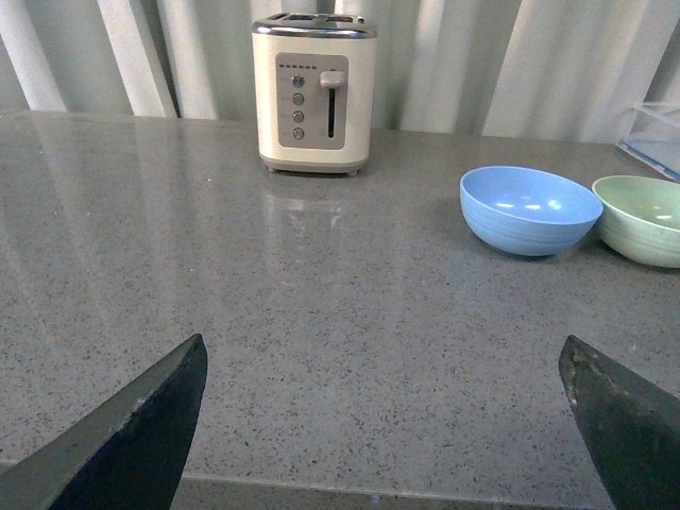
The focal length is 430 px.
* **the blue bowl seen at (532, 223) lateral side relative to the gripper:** right
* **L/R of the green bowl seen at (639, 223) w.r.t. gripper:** right
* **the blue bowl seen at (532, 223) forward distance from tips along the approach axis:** 0.252 m
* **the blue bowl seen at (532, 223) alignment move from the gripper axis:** 0.157 m to the right / 0.084 m down
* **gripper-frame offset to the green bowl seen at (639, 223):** 0.266 m to the right / 0.093 m down / 0.273 m forward
